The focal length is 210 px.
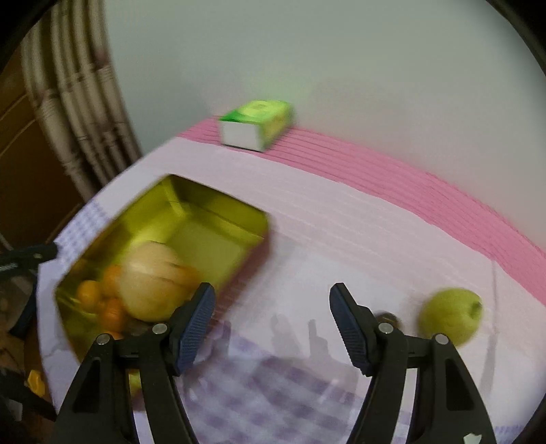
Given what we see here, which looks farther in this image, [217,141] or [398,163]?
[217,141]

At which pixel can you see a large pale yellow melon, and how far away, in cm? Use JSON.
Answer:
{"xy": [150, 283], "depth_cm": 13.3}

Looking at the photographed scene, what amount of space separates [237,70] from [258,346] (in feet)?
1.72

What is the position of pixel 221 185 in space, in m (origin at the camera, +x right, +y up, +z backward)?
(-0.076, 0.070, -0.308)

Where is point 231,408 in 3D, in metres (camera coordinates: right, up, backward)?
(-0.034, -0.150, -0.129)

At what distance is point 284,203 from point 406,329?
0.702 feet

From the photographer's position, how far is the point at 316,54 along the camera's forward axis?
28.0 centimetres

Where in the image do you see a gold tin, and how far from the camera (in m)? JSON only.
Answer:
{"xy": [218, 208], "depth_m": 0.248}

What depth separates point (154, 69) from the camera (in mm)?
474

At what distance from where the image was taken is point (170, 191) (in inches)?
10.65

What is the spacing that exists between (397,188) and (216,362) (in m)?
0.34

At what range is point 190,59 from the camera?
39.8cm

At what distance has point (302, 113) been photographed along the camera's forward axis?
1.287 ft

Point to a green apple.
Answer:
[450, 314]

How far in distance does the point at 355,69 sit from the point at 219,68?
0.32 metres

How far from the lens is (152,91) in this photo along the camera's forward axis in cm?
56.0

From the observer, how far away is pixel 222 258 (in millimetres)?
225

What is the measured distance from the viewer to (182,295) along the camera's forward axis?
150 millimetres

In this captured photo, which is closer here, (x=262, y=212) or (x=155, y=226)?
(x=262, y=212)

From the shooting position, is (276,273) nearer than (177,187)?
Yes

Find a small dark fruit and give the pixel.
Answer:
(387, 318)
